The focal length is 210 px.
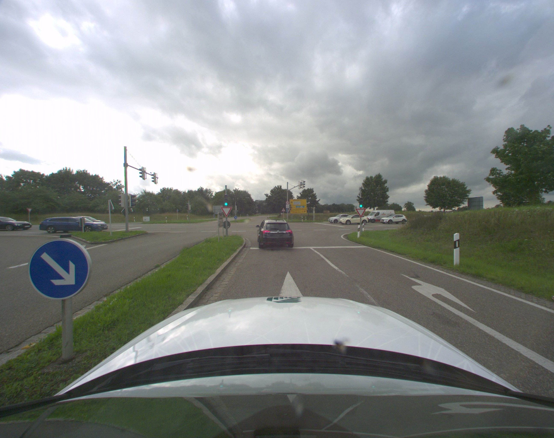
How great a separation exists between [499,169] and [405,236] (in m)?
8.87

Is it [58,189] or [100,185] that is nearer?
[58,189]

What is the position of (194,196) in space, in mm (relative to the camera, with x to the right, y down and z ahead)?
(-33151, -7973, 79344)

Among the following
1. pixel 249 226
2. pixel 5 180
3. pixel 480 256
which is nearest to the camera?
pixel 480 256

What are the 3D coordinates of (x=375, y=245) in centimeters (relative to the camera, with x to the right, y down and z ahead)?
(498, 143, 1087)

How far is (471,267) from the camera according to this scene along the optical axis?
5.92 meters

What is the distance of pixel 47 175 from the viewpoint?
181 ft

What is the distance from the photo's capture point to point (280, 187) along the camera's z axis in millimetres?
71337

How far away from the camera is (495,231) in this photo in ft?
28.7

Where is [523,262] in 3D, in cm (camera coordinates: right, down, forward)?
(748, 137, 638)

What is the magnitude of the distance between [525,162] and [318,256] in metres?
15.2

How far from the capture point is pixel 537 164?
12699mm

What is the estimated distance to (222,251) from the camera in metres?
7.89

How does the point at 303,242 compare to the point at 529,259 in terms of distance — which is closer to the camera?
the point at 529,259

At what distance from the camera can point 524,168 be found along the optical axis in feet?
42.8

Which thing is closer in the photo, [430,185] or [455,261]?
[455,261]

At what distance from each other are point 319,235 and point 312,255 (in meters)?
9.04

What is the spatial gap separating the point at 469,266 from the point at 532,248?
3.00 meters

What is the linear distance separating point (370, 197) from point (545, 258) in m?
45.9

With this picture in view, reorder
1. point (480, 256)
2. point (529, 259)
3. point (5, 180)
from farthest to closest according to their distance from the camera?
point (5, 180), point (480, 256), point (529, 259)

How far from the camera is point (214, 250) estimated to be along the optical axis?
8.26 meters

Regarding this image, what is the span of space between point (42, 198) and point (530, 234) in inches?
2631

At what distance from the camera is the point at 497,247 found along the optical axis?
7.76 m
